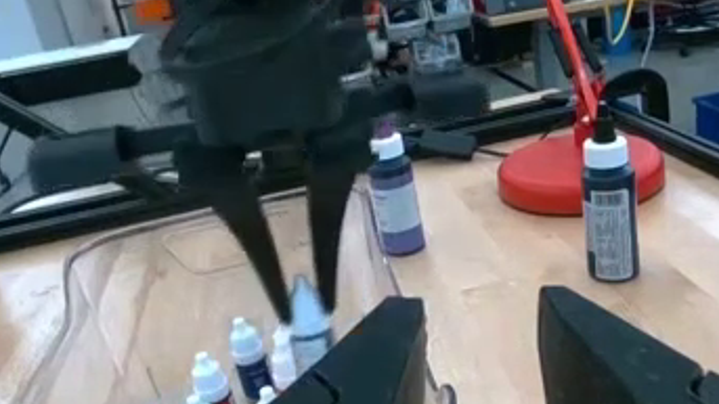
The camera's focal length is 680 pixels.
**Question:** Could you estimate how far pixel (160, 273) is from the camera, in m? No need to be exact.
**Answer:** 0.63 m

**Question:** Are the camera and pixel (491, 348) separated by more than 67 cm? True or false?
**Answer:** False

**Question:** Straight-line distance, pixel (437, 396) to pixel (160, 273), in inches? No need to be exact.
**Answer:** 13 in

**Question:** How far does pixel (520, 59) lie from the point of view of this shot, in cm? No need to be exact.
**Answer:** 257 cm

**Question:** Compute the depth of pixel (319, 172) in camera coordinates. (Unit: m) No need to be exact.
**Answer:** 0.28 m

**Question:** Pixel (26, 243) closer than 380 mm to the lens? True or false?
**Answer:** False

